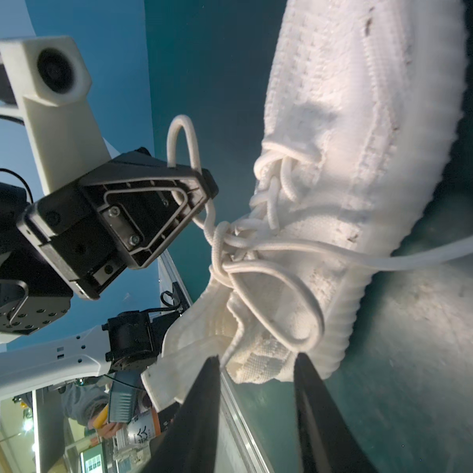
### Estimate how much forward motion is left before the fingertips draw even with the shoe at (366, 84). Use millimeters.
49mm

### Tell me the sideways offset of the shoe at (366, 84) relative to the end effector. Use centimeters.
right: 4.4cm

